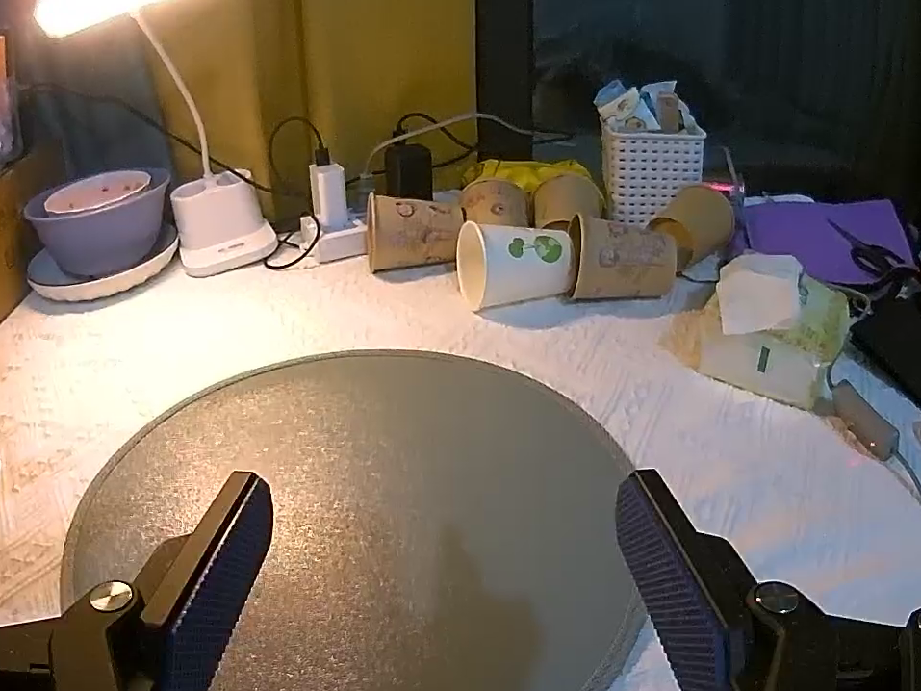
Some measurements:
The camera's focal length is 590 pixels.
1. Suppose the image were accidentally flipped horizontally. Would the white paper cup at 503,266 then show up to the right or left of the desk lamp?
Left
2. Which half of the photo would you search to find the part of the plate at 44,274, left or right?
Left
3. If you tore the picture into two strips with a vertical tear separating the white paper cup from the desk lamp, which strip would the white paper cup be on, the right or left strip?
Right
